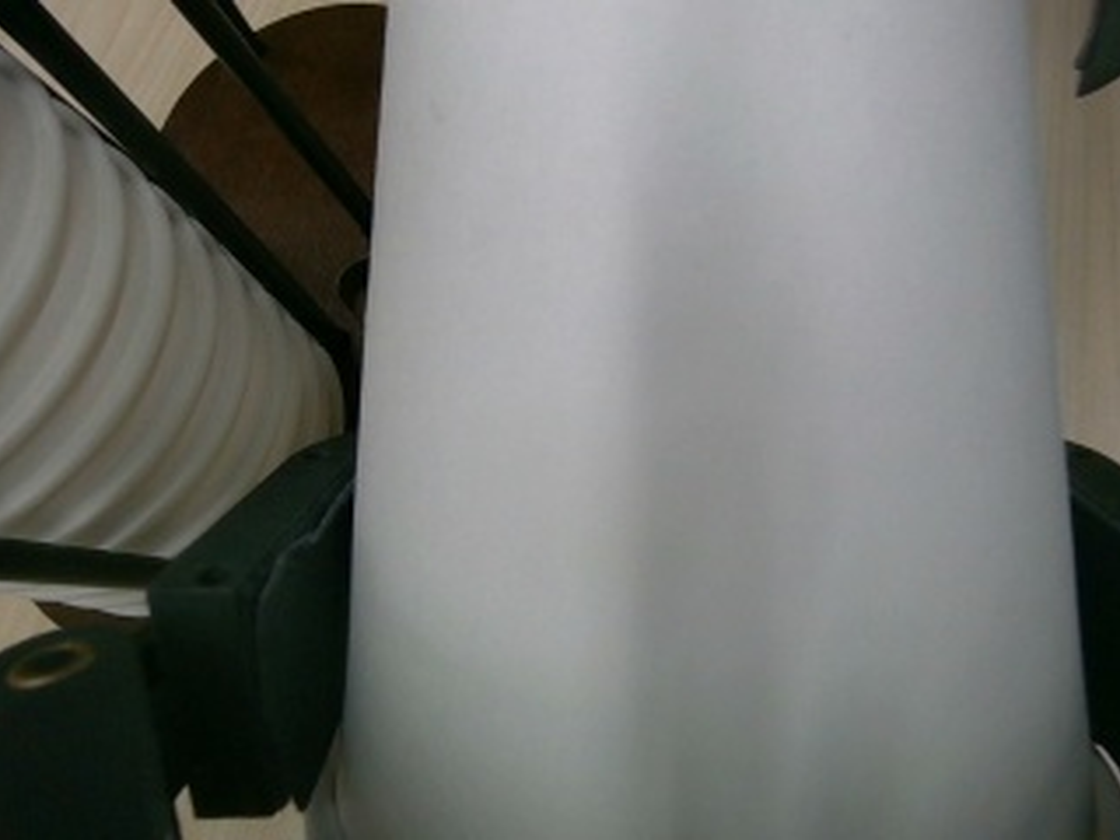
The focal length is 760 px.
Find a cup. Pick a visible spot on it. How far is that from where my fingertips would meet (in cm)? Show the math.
Where the fingertips would meet: pixel (677, 471), depth ≈ 11.4 cm
Cup: pixel (712, 264), depth ≈ 5.7 cm
Forward = object depth − fingertip depth = 5.7 − 11.4 = -5.7 cm
Right of the fingertips ≈ -0.2 cm
Down from the fingertips ≈ -1.9 cm
Straight-line distance = √(forward² + right² + down²) = √((-5.7)² + (-0.2)² + (-1.9)²) = 6.0 cm
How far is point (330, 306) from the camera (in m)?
0.21
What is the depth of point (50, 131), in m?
0.12
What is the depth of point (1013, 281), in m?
0.06
